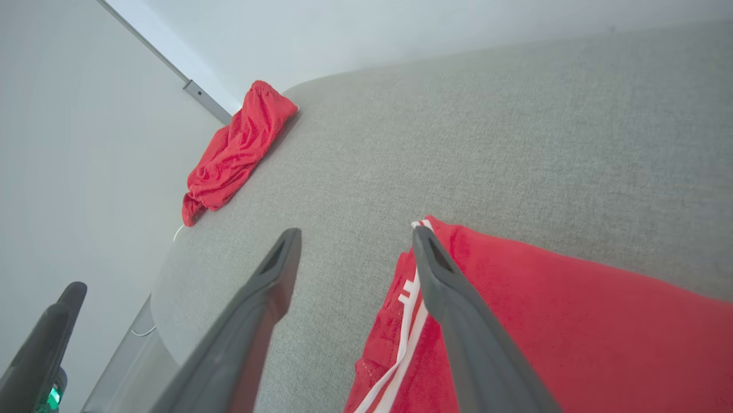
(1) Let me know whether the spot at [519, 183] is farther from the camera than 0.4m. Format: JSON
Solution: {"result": false}
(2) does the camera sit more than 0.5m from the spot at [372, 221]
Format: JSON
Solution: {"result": false}
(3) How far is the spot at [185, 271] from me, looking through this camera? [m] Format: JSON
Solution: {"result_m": 0.394}
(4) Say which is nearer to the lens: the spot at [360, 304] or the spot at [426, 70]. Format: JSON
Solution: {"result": "spot at [360, 304]"}
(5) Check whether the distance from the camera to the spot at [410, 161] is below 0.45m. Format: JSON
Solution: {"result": true}
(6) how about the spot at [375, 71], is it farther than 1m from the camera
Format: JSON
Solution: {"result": false}
